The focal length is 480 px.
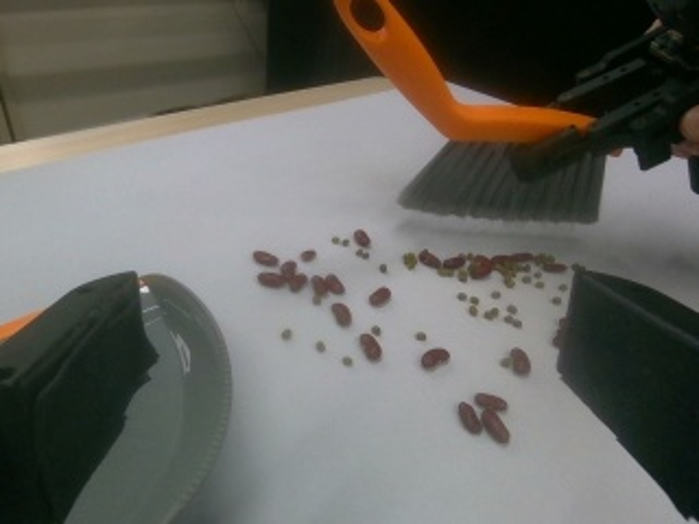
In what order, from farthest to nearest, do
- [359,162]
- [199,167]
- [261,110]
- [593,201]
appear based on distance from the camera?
1. [261,110]
2. [359,162]
3. [199,167]
4. [593,201]

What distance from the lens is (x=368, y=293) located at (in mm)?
279

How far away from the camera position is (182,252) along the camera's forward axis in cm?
28.5

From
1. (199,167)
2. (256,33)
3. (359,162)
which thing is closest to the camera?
(199,167)

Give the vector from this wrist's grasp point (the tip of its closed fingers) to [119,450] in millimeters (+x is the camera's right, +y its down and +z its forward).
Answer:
(-88, 66, 62)

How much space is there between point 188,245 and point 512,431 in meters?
0.207

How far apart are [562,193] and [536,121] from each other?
6.5 cm

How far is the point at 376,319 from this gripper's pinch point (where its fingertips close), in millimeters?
151

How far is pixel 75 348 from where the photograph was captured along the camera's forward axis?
0.215ft

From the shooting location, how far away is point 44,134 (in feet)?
4.321

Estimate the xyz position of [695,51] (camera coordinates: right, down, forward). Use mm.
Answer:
(183, -112, 269)

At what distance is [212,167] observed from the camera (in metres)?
0.381

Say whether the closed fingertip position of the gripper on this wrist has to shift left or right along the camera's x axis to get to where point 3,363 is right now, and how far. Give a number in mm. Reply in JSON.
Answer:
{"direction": "left", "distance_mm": 45}

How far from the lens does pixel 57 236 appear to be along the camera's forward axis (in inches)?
10.95

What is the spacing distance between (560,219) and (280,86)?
146.6 cm

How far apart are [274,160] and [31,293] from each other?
22.4 cm

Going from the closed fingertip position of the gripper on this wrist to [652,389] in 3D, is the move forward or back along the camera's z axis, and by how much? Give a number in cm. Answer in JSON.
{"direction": "back", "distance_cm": 3.9}

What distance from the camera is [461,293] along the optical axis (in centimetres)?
29.0

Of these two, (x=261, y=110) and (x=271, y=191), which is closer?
(x=271, y=191)

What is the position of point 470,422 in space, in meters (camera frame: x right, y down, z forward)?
(0.053, 0.070, 0.213)

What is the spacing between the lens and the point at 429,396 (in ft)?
0.738

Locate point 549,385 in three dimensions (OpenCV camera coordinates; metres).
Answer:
(0.097, 0.061, 0.242)

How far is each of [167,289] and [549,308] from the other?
218mm

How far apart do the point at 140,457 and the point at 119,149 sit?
0.954 feet

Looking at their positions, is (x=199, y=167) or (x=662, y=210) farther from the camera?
(x=662, y=210)

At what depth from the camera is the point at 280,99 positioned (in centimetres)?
60.6

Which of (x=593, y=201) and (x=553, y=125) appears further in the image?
(x=593, y=201)
